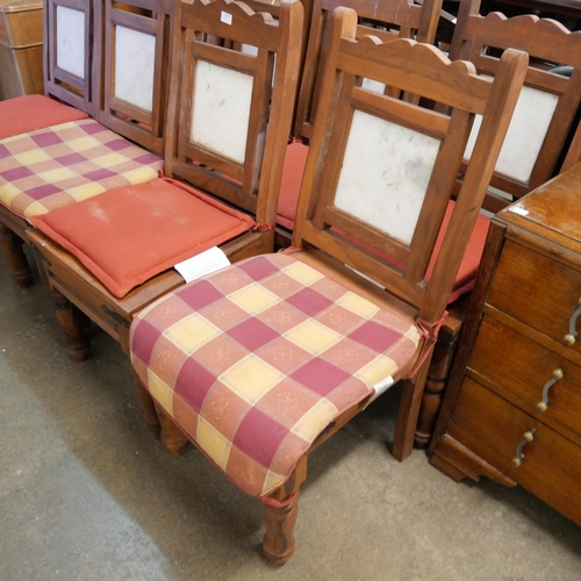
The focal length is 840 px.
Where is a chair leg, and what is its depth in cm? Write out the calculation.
Pixel: (282, 517)
Edges: (272, 562), (303, 456)
Apparent size = sqrt((303 - 272)^2 + (562 - 456)^2) = 110 px
True size ≈ 19.7 cm
Distance = focal length * true size / apparent size = 840 * 19.7 / 110 = 150.4 cm
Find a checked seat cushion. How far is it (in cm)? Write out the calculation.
Pixel: (265, 363)
Edges: (144, 384), (418, 332)
Apparent size = sqrt((418 - 144)^2 + (384 - 332)^2) = 279 px
True size ≈ 48.0 cm
Distance = focal length * true size / apparent size = 840 * 48.0 / 279 = 144.5 cm
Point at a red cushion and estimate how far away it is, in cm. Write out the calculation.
Pixel: (142, 231)
Edges: (40, 229), (249, 217)
Apparent size = sqrt((249 - 40)^2 + (229 - 217)^2) = 209 px
True size ≈ 43.0 cm
Distance = focal length * true size / apparent size = 840 * 43.0 / 209 = 172.8 cm
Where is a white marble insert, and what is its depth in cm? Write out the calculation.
Pixel: (386, 174)
Edges: (382, 120), (389, 235)
Apparent size = sqrt((389 - 382)^2 + (235 - 120)^2) = 115 px
True size ≈ 21.0 cm
Distance = focal length * true size / apparent size = 840 * 21.0 / 115 = 153.4 cm
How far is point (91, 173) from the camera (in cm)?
192.3
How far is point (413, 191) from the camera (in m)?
1.490
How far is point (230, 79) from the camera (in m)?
1.717
